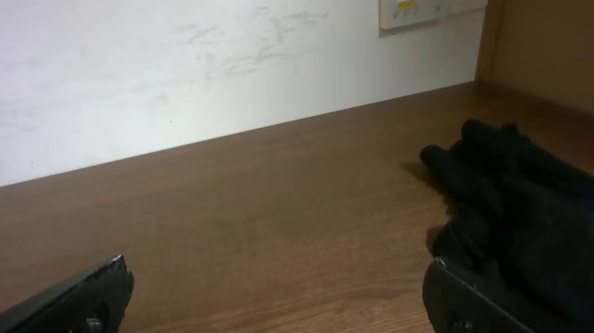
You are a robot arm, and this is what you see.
What's the camera depth reading for the black garment at <518, 235>? Don't use digits.
=> Twenty-six centimetres
Checking alignment with the black garment at <518, 235>: does the arm go left or right?
=> Right
